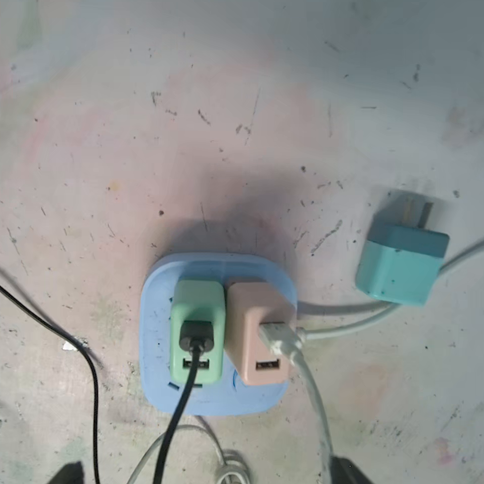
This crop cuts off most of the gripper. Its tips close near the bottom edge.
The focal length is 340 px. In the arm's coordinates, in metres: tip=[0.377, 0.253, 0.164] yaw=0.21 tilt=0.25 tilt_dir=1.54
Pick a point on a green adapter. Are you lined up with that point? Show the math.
Green adapter: pixel (199, 295)
Spot straight below the gripper: (192, 373)
Gap right in the image: about 0.005 m
Gap up in the image: about 0.027 m
Image right, in the arm's axes = (cos(yaw), sin(yaw)) = (cos(0.21), sin(0.21)) = (0.978, 0.208)
Image up, in the arm's axes = (-sin(yaw), cos(yaw)) = (-0.208, 0.978)
Move = gap right * image right + gap up * image up = 0.005 * (0.978, 0.208) + 0.027 * (-0.208, 0.978) = (-0.001, 0.027) m
New position = tip + move = (0.377, 0.253) + (-0.001, 0.027) = (0.376, 0.280) m
Distance to move = sqrt((-0.001)^2 + 0.027^2) = 0.027 m
Lined up (within 0.02 m)? 0.027 >= 0.02, so no
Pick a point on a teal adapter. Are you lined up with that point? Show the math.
Teal adapter: pixel (403, 255)
Spot straight below the gripper: (192, 373)
Gap right in the image: about 0.133 m
Gap up in the image: about 0.040 m
Image right, in the arm's axes = (cos(yaw), sin(yaw)) = (cos(0.21), sin(0.21)) = (0.978, 0.208)
Image up, in the arm's axes = (-sin(yaw), cos(yaw)) = (-0.208, 0.978)
Move = gap right * image right + gap up * image up = 0.133 * (0.978, 0.208) + 0.040 * (-0.208, 0.978) = (0.122, 0.067) m
New position = tip + move = (0.377, 0.253) + (0.122, 0.067) = (0.499, 0.320) m
Distance to move = sqrt(0.122^2 + 0.067^2) = 0.139 m
Lined up (within 0.02 m)? 0.139 >= 0.02, so no
